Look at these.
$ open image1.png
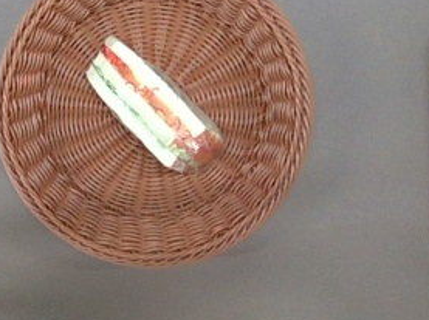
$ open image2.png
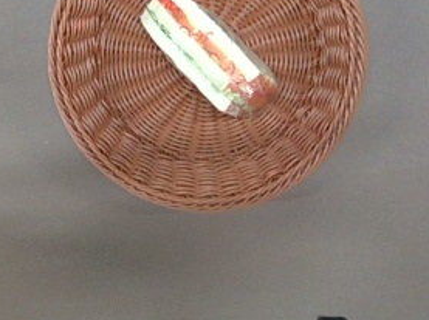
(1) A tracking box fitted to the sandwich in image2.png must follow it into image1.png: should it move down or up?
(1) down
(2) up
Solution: (1) down
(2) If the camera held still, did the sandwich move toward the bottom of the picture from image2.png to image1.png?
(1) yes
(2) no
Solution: (1) yes
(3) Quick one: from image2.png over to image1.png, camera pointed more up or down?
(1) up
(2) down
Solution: (1) up
